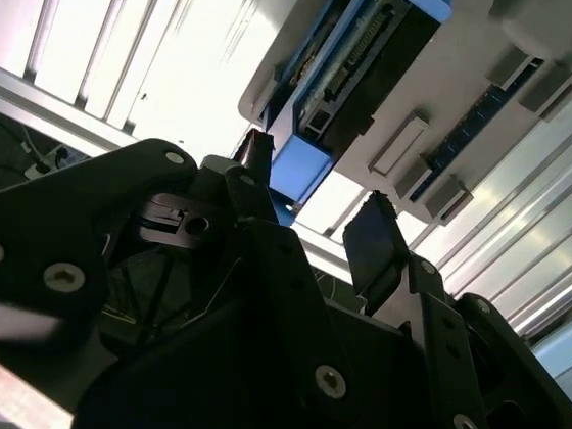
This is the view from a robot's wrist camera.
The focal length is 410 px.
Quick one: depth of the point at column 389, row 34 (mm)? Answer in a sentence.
The distance from the camera to the point at column 389, row 34 is 149 millimeters.
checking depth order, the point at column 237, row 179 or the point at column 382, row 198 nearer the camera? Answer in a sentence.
Between the point at column 237, row 179 and the point at column 382, row 198, the one closer to the camera is the point at column 237, row 179.
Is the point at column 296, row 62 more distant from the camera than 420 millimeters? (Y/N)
N
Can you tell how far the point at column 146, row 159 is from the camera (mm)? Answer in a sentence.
Relative to the camera, the point at column 146, row 159 sits at a depth of 97 millimeters.
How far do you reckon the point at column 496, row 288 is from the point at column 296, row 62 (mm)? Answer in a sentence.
Measured point to point, the point at column 496, row 288 and the point at column 296, row 62 are 322 millimeters apart.
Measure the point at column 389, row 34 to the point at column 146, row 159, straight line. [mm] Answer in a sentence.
The direct distance between the point at column 389, row 34 and the point at column 146, row 159 works out to 104 millimeters.
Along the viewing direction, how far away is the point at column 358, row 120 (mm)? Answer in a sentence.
The point at column 358, row 120 is at a depth of 166 millimeters.
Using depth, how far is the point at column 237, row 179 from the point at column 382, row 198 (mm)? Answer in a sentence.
A string stretched from the point at column 237, row 179 to the point at column 382, row 198 would measure 62 millimeters.
